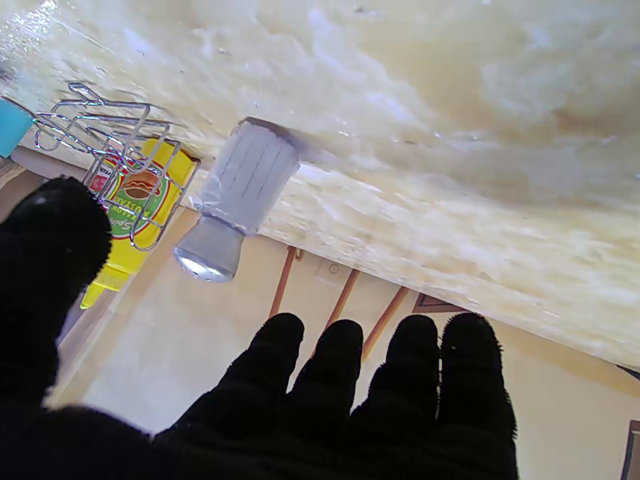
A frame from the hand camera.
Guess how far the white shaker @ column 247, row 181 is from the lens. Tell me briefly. Looks like 19.4 cm.
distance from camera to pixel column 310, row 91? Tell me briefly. Maybe 16.2 cm.
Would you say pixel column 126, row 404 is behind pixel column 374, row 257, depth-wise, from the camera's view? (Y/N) Y
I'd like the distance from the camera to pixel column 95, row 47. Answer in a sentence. It's 19.8 cm away.
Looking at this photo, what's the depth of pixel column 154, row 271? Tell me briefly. Around 56.6 cm.
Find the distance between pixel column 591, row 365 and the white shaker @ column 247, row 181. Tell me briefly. Roughly 38.6 cm.
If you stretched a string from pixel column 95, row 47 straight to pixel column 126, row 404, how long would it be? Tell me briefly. Estimated: 46.8 cm.
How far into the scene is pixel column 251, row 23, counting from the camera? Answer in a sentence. It's about 13.7 cm away.
